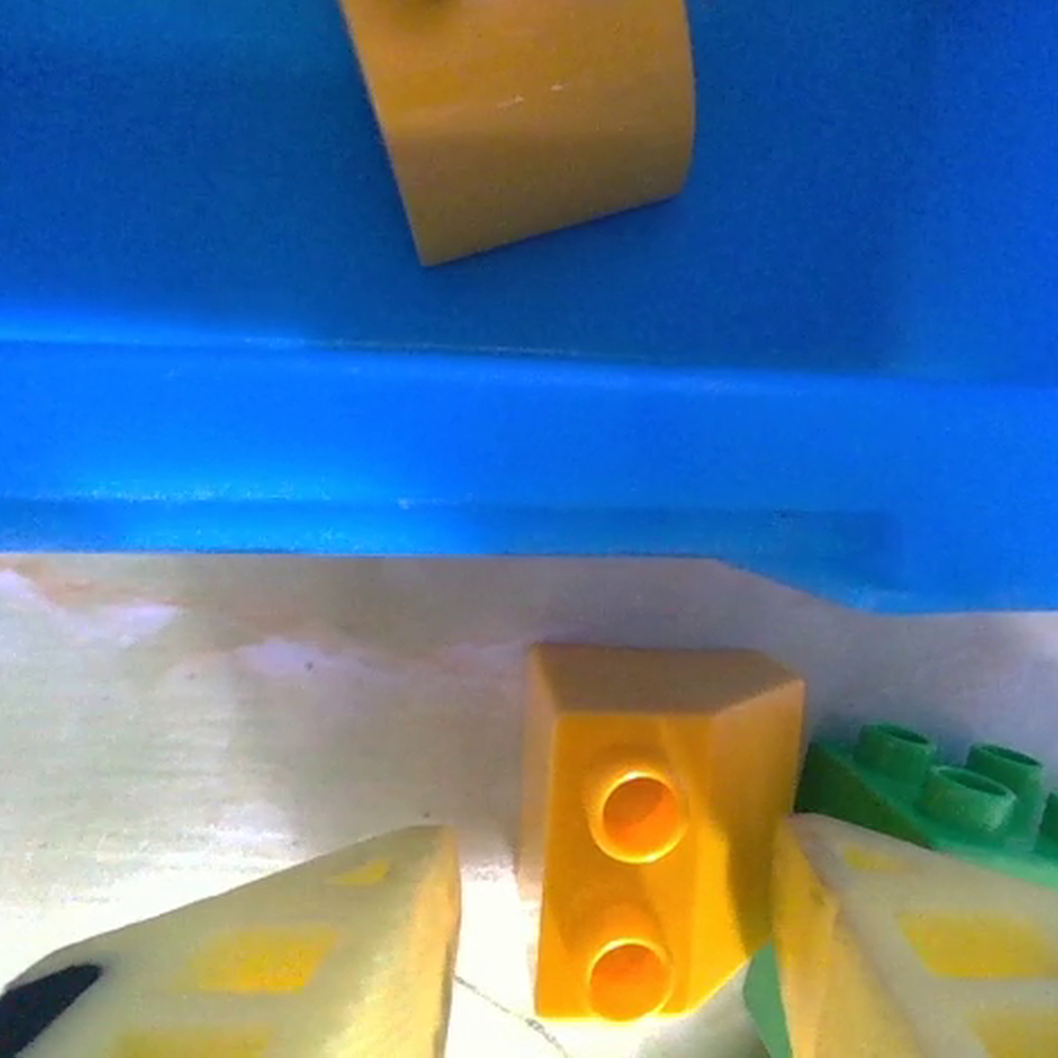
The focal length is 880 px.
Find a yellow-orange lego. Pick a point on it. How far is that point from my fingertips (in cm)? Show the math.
Where the fingertips would meet: pixel (614, 862), depth ≈ 9.3 cm
Yellow-orange lego: pixel (530, 95), depth ≈ 8.5 cm
Forward = object depth - fingertip depth = 8.5 - 9.3 = -0.8 cm
Right of the fingertips ≈ -0.8 cm
Down from the fingertips ≈ -7.8 cm
Total distance = √(forward² + right² + down²) = √((-0.8)² + (-0.8)² + (-7.8)²) = 7.9 cm
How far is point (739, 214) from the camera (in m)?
0.107
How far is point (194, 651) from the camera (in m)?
0.105
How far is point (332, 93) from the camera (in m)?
0.098
